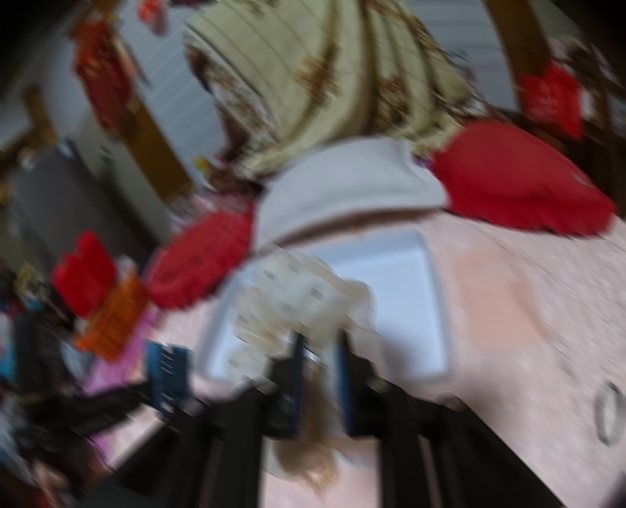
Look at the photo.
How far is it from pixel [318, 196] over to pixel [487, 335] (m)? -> 0.338
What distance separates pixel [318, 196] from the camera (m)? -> 0.408
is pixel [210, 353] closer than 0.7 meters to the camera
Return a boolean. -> True
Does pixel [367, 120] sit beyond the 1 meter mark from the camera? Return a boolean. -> False
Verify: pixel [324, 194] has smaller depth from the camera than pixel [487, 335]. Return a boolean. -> False
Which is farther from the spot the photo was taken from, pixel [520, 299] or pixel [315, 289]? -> pixel [520, 299]
